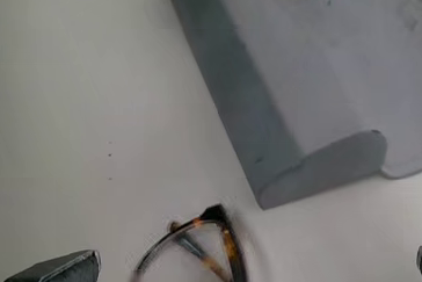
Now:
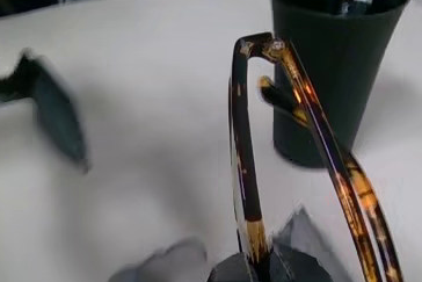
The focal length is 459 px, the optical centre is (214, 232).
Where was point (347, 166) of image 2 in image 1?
on the gripper
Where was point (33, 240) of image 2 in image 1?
out of view
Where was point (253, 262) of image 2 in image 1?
on the gripper
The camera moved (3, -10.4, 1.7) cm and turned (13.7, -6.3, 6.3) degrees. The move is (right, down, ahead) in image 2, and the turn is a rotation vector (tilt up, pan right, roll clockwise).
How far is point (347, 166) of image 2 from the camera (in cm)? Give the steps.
In image 1: it moves with the camera, so can't triangulate
Depth ≈ 10.0 cm
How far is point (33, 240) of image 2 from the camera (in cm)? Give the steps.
In image 1: out of view, so can't triangulate
Depth ≈ 28.7 cm
